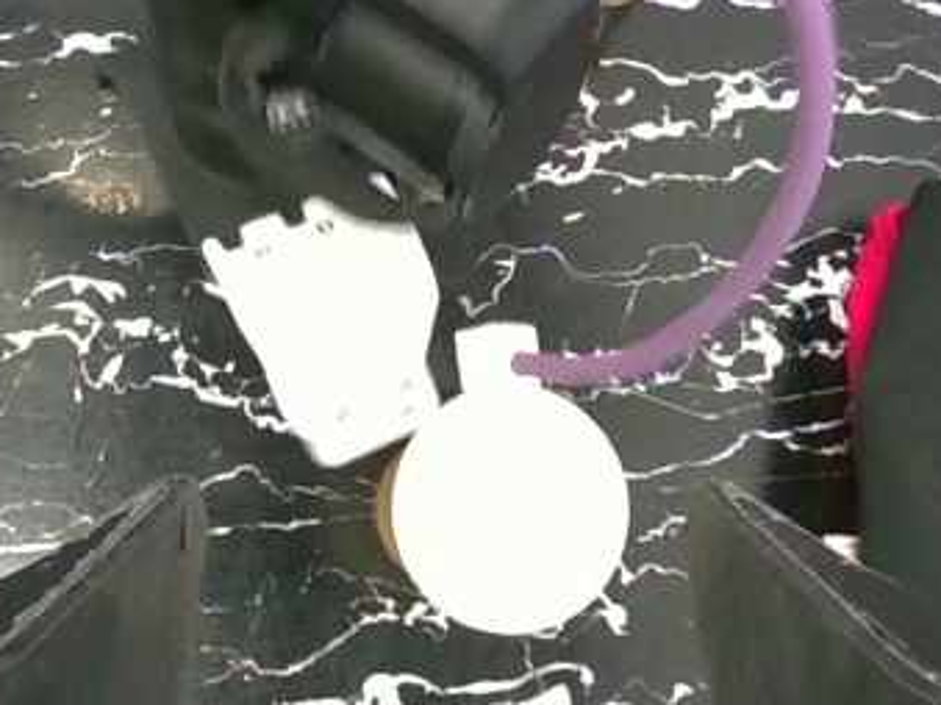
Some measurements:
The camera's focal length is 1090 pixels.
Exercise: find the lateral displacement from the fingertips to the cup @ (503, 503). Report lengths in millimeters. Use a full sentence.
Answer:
The left/right gap between the gripper fingers and the cup @ (503, 503) measures 20 mm to the right.
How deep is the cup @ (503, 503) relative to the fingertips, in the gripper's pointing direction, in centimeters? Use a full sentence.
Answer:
The cup @ (503, 503) lies ahead of the gripper tips, along the gripper axis, by 13.0 cm.
